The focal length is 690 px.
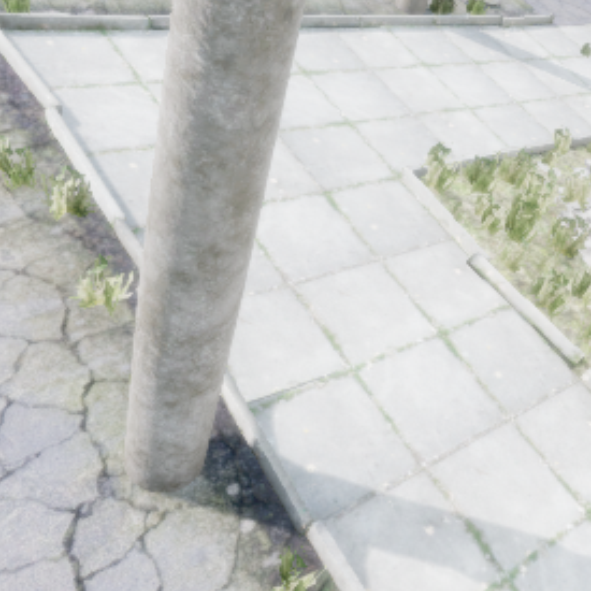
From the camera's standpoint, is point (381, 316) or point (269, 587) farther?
point (381, 316)

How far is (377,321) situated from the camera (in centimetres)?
609

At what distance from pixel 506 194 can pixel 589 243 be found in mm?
1159

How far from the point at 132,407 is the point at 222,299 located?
1.10 metres

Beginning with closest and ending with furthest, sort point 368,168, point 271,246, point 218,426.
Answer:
point 218,426, point 271,246, point 368,168

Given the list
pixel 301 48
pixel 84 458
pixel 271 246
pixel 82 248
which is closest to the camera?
pixel 84 458

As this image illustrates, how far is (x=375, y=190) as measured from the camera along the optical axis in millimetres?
7372

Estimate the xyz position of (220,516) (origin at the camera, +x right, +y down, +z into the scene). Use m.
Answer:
(-0.44, 1.44, 4.65)

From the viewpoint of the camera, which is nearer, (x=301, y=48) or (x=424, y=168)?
(x=424, y=168)

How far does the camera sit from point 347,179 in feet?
24.2

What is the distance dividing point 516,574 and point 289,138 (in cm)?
500

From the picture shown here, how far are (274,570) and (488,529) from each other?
62.8 inches

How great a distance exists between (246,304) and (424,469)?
1981 mm

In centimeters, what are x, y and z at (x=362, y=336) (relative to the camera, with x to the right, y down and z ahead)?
(61, 36, 593)

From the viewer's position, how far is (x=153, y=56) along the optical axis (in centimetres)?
809

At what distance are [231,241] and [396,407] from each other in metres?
2.80

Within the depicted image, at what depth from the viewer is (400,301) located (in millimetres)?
6312

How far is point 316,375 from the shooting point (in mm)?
5529

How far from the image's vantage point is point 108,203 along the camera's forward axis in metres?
6.18

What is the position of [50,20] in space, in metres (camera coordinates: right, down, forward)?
(-2.42, -2.85, 7.90)

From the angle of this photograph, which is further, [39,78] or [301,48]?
[301,48]

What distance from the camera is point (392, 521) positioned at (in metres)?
4.82

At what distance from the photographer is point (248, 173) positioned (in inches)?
115
